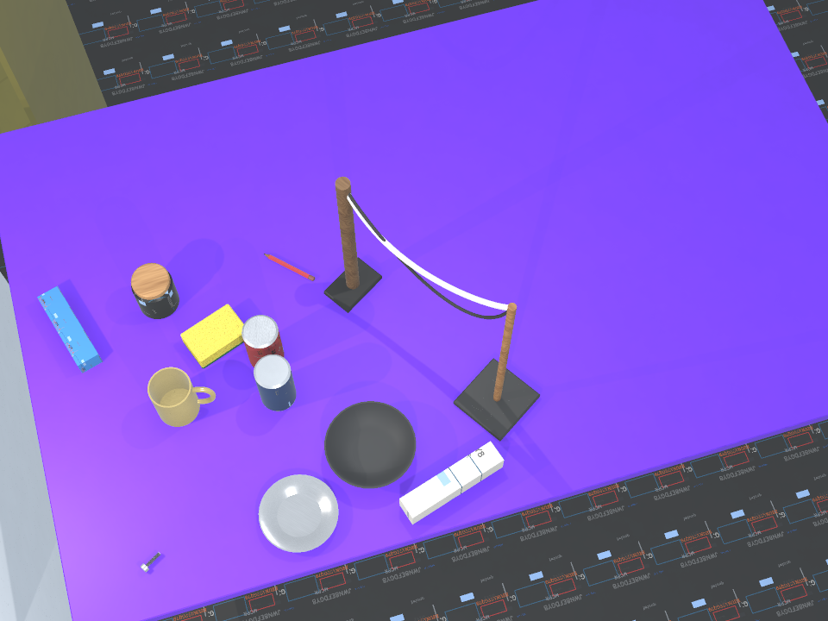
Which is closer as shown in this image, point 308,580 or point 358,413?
point 358,413

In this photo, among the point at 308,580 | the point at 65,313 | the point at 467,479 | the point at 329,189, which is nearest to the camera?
the point at 467,479

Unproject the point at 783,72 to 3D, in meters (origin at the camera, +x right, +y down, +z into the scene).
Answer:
(0.776, -0.501, 2.629)

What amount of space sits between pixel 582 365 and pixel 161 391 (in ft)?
2.569

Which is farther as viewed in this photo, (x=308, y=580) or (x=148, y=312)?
(x=308, y=580)

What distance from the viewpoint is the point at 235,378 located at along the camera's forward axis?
7.674 feet

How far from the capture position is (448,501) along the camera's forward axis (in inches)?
87.99

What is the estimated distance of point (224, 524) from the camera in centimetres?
222.2

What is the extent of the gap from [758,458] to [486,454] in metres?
1.148

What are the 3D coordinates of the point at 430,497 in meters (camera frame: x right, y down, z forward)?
(0.030, 0.328, 2.197)

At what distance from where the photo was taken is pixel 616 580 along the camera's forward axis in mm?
2984

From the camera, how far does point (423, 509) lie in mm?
2188

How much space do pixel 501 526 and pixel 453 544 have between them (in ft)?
0.413

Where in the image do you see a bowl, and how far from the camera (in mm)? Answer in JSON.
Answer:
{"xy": [370, 444], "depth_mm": 2280}

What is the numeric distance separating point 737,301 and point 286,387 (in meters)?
0.879

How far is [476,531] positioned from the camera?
303.3 centimetres

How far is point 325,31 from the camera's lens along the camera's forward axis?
12.005 feet

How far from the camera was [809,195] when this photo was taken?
2504 millimetres

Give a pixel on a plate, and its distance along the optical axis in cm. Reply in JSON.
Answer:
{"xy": [298, 513], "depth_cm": 222.6}
